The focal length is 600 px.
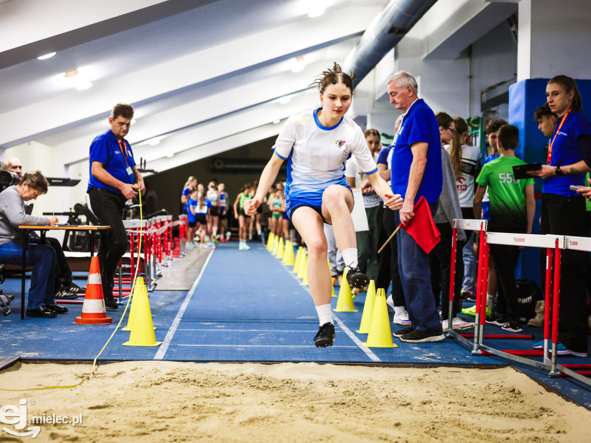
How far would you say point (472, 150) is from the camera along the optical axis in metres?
6.04

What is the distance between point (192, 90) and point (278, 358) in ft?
38.3

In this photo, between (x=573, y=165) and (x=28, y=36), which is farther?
(x=28, y=36)

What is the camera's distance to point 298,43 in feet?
37.6

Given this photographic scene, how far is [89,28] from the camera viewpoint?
688cm

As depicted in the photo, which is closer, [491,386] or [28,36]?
[491,386]

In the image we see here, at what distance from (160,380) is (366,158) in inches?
72.4

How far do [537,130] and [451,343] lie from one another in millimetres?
2790

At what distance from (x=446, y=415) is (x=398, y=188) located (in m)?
2.15

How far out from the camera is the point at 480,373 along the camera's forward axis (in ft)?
12.0

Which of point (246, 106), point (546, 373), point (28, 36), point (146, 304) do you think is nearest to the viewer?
point (546, 373)

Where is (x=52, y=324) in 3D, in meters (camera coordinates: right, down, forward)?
(-2.05, 0.87, 5.13)

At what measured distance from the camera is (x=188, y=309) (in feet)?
19.9

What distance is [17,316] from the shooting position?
552cm

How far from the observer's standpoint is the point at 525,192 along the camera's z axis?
211 inches

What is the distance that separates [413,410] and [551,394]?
0.85 m

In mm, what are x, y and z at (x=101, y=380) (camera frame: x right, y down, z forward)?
(-1049, 858, 3279)

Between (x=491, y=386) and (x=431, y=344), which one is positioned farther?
(x=431, y=344)

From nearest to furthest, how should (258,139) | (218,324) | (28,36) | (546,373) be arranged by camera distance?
(546,373), (218,324), (28,36), (258,139)

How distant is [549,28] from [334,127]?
4092 millimetres

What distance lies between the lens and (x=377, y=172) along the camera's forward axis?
4019mm

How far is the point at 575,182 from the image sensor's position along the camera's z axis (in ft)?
14.2

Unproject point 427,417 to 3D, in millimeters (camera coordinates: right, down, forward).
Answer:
(601, 892, 2736)
